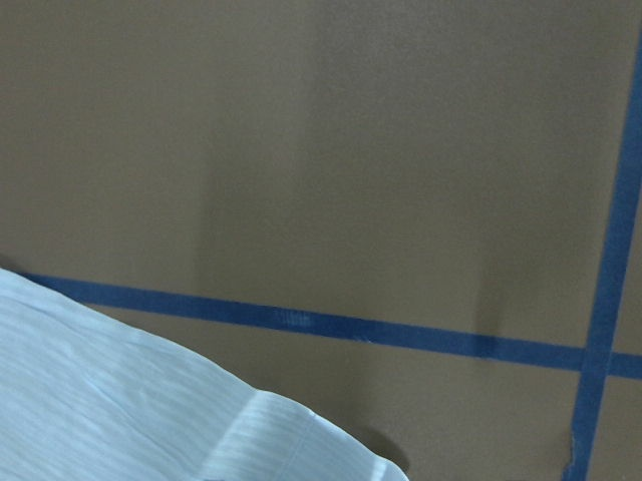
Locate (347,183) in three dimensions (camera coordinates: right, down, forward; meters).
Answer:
(0.010, -0.023, 0.190)

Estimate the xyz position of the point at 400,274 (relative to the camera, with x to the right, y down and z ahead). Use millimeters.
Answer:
(32, 15, 192)

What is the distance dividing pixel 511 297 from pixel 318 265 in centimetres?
7.9

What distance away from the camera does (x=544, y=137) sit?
0.181 meters

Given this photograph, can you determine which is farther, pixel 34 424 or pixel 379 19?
pixel 34 424

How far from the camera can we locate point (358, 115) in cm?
18.8

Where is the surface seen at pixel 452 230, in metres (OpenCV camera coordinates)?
(0.053, -0.003, 0.188)

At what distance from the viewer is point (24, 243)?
206 mm

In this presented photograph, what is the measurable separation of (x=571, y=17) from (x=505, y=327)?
123 millimetres

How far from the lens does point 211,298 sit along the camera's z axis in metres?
0.201

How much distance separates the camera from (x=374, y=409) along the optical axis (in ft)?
0.649

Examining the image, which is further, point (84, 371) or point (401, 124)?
point (84, 371)

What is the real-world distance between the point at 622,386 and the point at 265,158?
0.172 metres

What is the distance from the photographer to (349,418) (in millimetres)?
199

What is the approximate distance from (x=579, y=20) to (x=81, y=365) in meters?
0.251

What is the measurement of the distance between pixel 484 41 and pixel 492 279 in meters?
0.094

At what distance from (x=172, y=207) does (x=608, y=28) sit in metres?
0.187

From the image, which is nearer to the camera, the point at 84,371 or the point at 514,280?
the point at 514,280

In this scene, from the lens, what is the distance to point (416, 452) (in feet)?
0.648

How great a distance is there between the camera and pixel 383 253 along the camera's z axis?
0.191m

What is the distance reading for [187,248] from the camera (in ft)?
0.654
